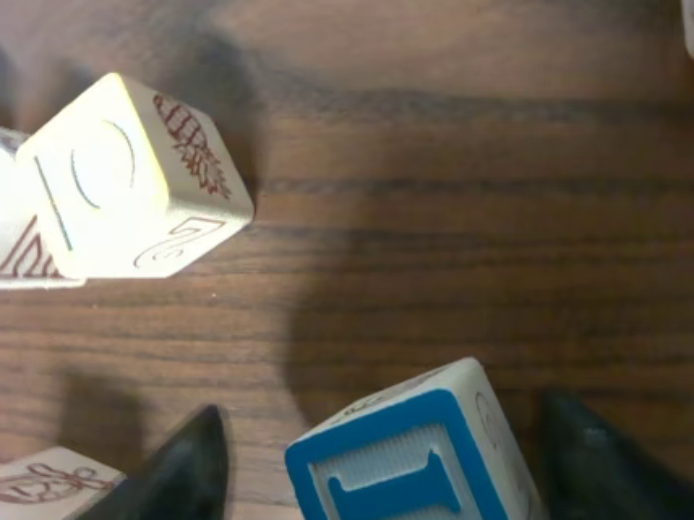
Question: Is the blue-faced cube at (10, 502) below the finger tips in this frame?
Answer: yes

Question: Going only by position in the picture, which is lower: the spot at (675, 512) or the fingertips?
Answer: the spot at (675, 512)

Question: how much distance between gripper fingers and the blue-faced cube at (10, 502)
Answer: 7.7 cm

